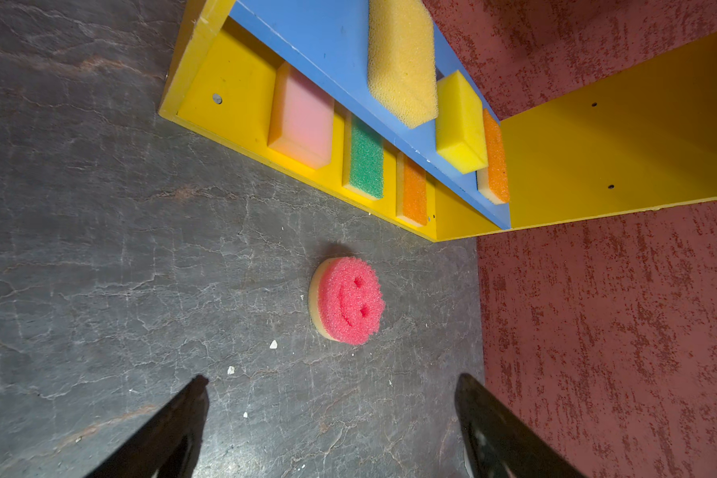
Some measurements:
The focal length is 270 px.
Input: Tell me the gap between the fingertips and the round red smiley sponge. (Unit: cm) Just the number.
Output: 23
